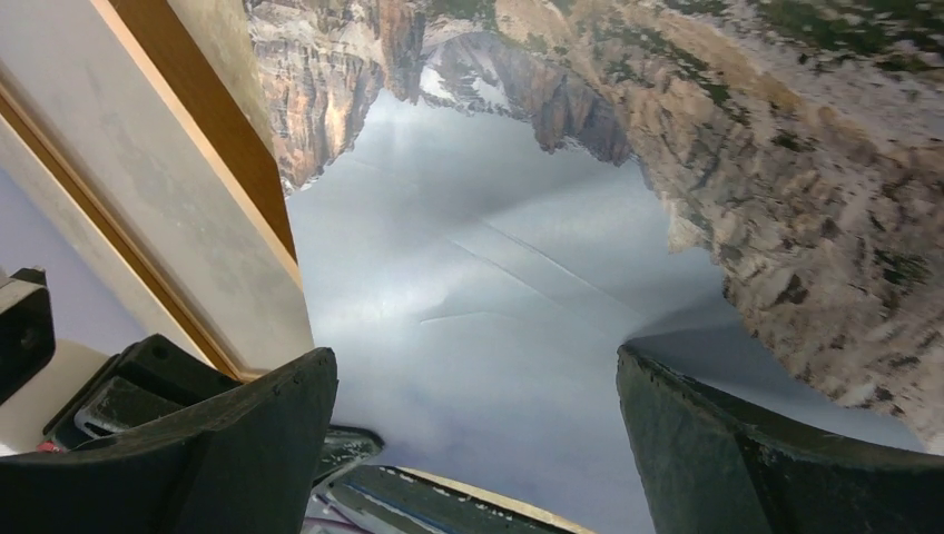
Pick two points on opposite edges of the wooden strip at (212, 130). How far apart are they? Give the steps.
Actual span ≈ 2.4 cm
Edge pixels: (195, 144), (241, 110)
Span in pixels = √((241 - 195)² + (144 - 110)²) = 57 px
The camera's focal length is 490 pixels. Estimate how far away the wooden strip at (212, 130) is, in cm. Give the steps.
Distance from the camera = focal length × actual span / span in pixels = 490 × 2.4 / 57 = 20.6 cm
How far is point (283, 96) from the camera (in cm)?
15.8
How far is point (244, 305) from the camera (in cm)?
37.2
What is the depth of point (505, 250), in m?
0.153
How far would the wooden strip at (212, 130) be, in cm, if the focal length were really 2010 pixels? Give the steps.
Distance from the camera = focal length × actual span / span in pixels = 2010 × 2.4 / 57 = 84.6 cm
